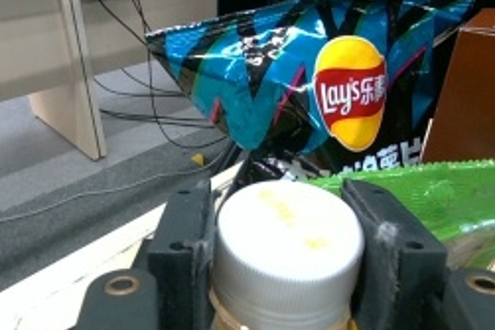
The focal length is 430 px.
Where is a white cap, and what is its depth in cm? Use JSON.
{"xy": [290, 246], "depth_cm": 8.1}
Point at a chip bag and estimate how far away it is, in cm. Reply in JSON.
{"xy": [304, 72], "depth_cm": 19.7}
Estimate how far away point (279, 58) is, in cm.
19.8
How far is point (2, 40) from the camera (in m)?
1.226
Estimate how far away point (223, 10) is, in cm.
127.7
